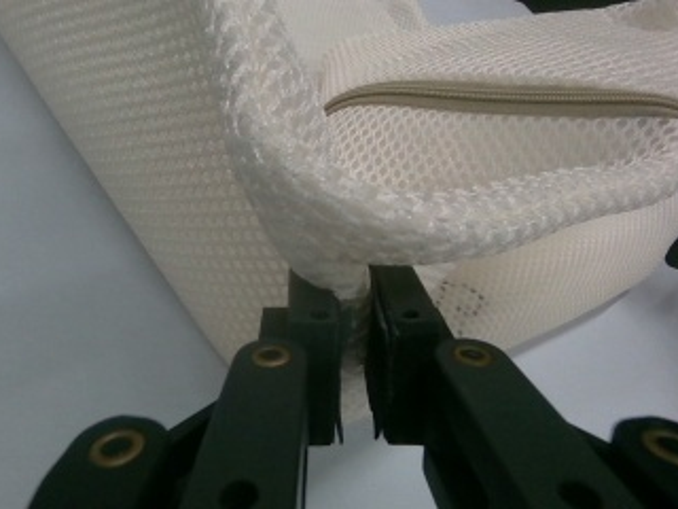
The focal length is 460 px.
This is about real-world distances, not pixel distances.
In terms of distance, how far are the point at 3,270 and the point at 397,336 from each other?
5.35 inches

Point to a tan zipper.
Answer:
[511, 100]

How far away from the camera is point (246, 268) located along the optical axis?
0.103 meters

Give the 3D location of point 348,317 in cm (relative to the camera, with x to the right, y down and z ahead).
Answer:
(0.2, 1.2, 9.3)

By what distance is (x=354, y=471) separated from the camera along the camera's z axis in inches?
6.44

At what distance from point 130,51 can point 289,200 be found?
0.057 metres

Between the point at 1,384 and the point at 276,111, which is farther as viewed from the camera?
the point at 1,384

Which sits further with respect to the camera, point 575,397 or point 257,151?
point 575,397

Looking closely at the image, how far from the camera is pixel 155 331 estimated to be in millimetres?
154

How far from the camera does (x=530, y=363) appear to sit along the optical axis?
0.233 metres

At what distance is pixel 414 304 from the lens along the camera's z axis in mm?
83

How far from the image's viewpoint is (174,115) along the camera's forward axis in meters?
0.100

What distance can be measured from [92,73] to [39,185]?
0.066 metres

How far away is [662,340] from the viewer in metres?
0.302

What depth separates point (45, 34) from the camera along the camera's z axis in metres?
0.128

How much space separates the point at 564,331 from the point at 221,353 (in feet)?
0.643

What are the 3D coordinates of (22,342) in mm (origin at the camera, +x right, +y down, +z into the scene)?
(-98, 27, 134)
